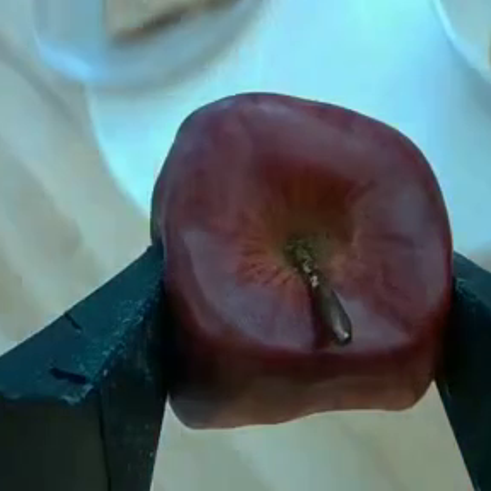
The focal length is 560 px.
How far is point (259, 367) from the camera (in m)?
0.081
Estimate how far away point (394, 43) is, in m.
0.314
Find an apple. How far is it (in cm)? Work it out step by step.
Pixel: (302, 232)
Endpoints: (287, 96), (320, 411)
Size in pixels = √((320 − 287)² + (411 − 96)²) = 317 px
Actual size ≈ 5.4 cm
Depth = focal length × actual size / size in pixels = 560 × 5.4 / 317 = 9.5 cm
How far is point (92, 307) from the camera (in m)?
0.078
